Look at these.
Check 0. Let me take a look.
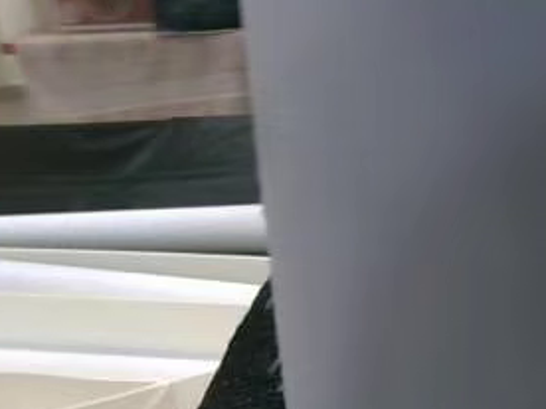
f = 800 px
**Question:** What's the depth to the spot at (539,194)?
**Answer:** About 4.7 cm

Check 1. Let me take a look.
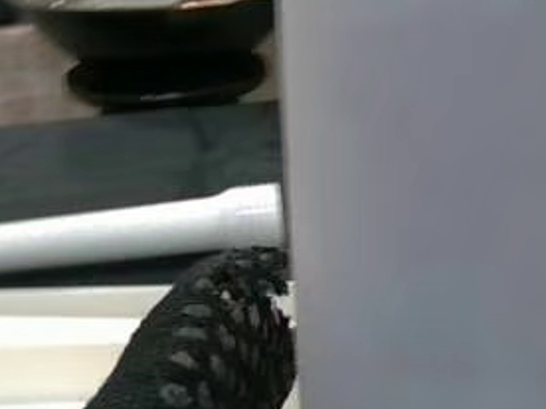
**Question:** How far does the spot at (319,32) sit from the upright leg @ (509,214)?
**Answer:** About 2.1 cm

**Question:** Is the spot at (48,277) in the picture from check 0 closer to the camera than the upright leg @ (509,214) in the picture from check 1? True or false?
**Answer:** False

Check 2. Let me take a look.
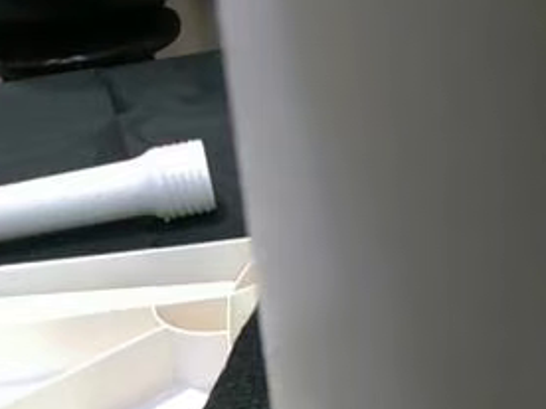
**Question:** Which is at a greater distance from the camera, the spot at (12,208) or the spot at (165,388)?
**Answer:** The spot at (12,208)

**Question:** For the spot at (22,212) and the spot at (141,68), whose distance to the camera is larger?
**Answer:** The spot at (141,68)

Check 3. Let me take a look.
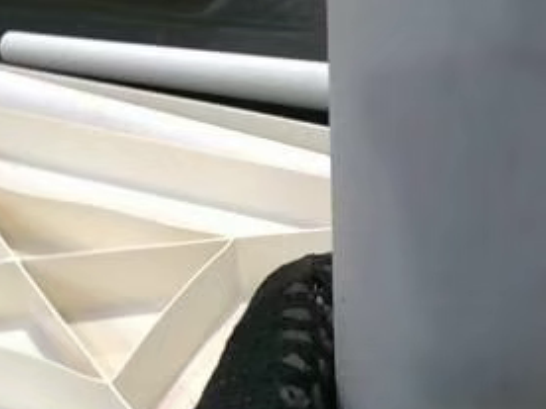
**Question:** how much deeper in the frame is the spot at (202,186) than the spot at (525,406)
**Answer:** About 39.4 cm

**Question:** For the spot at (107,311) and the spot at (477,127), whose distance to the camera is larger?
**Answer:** The spot at (107,311)

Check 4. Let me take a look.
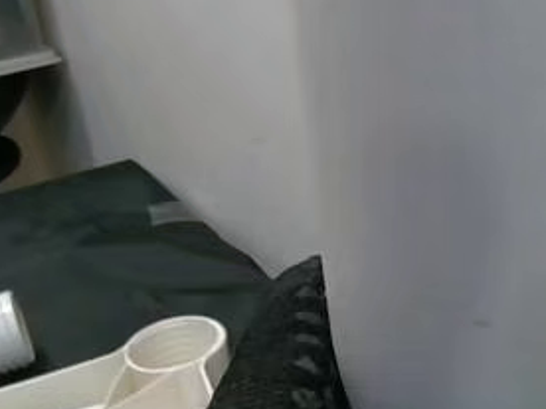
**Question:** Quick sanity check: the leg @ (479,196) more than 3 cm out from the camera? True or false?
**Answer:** True

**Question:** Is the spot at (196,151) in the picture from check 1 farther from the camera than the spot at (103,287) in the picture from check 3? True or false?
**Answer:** True

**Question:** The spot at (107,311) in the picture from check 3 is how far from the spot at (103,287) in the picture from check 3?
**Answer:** About 1.1 cm

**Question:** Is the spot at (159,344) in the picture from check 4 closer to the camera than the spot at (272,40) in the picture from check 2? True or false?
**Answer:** False

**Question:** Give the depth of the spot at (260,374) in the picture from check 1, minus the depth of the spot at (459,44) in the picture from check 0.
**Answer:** 3.3 cm

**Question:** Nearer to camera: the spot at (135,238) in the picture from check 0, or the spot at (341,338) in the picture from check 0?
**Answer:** The spot at (341,338) in the picture from check 0

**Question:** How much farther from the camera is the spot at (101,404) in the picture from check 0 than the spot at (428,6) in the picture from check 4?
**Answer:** 32.4 cm

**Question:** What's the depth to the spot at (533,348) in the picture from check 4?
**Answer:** About 5.9 cm

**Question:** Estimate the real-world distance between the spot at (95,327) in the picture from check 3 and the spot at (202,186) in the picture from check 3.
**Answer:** About 10.6 cm

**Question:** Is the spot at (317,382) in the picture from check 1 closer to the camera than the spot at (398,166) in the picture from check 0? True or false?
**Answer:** False

